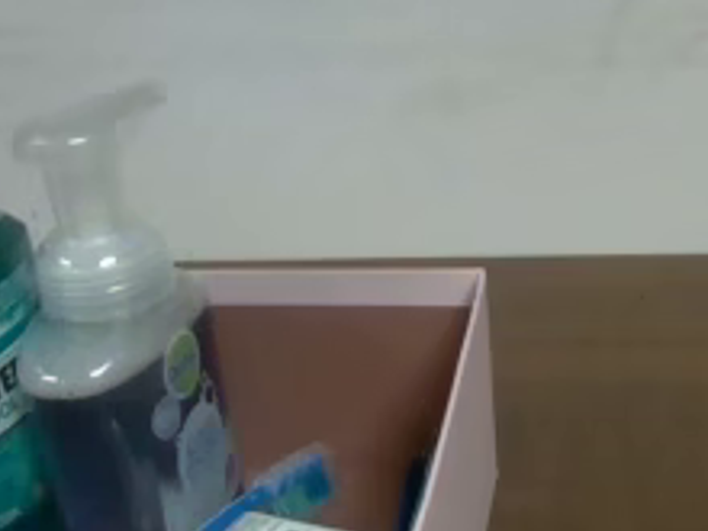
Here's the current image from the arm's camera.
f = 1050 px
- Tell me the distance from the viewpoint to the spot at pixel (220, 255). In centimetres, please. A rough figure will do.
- It's 68 cm away.
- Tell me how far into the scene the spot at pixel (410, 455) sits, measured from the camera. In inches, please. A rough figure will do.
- 17 in, roughly.
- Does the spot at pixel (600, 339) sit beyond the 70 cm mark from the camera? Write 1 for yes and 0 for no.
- 0
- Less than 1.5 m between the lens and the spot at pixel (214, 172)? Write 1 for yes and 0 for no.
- 1
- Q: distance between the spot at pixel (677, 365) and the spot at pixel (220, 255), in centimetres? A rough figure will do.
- Close to 31 cm.
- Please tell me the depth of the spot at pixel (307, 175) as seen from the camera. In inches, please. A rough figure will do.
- It's roughly 25 in from the lens.
